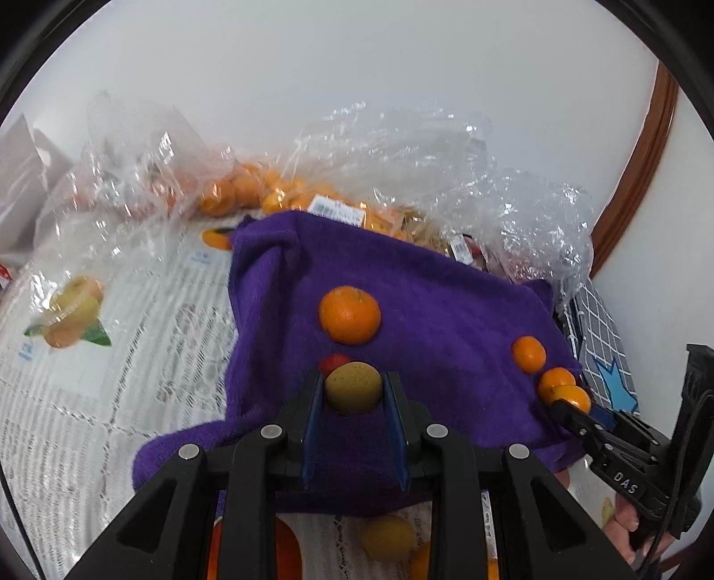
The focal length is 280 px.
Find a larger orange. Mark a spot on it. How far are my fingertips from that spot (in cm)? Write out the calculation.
Where the fingertips would meet: pixel (352, 380), depth ≈ 13.1 cm
Larger orange: pixel (350, 315), depth ≈ 17.2 cm
Forward = object depth - fingertip depth = 17.2 - 13.1 = 4.1 cm
Right of the fingertips ≈ -0.1 cm
Down from the fingertips ≈ -3.1 cm
Total distance = √(forward² + right² + down²) = √(4.1² + (-0.1)² + (-3.1)²) = 5.1 cm
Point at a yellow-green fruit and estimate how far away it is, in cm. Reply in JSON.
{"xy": [353, 387], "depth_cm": 11.1}
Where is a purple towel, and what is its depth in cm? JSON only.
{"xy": [452, 323], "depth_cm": 25.1}
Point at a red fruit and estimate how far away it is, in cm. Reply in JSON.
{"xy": [333, 359], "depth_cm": 15.2}
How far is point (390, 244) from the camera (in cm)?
25.3
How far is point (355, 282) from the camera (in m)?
0.241
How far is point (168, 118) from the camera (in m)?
0.156
